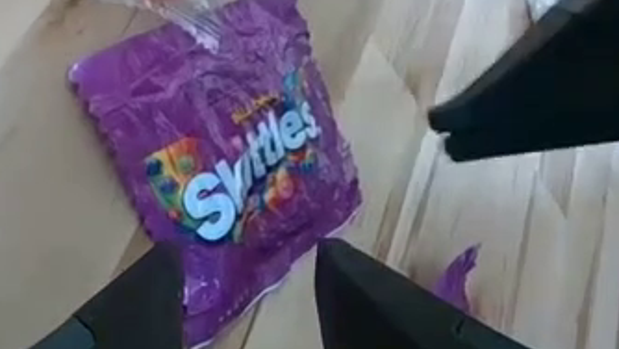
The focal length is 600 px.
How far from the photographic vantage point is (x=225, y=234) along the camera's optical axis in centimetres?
14.4

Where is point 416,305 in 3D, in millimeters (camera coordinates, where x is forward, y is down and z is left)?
(82, 17, -13)

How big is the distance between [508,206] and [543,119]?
0.15 m

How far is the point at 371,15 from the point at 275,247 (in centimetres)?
9.4

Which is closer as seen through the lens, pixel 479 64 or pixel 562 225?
pixel 479 64

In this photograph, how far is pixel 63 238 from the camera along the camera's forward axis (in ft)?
0.38

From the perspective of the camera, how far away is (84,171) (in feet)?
0.39

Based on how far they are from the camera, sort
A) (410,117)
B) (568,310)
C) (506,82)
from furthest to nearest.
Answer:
1. (568,310)
2. (410,117)
3. (506,82)

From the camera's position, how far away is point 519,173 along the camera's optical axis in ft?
0.96

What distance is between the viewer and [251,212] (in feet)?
0.49

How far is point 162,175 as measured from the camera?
5.20 inches

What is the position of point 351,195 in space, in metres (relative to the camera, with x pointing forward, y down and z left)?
(0.189, 0.006, -0.012)

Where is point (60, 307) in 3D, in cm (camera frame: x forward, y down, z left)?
(11.3, 2.6, 4.9)

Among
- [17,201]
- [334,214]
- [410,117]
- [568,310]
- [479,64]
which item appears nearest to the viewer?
[17,201]

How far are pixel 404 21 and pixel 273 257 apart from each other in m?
0.11

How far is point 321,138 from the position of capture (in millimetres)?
178

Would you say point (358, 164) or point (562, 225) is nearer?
point (358, 164)

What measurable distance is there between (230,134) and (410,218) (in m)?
0.09

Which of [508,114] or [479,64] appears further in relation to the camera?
[479,64]

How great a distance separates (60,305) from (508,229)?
0.693 feet

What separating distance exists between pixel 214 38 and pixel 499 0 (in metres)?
0.18

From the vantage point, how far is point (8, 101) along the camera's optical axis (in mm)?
108

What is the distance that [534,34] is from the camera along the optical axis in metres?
0.14
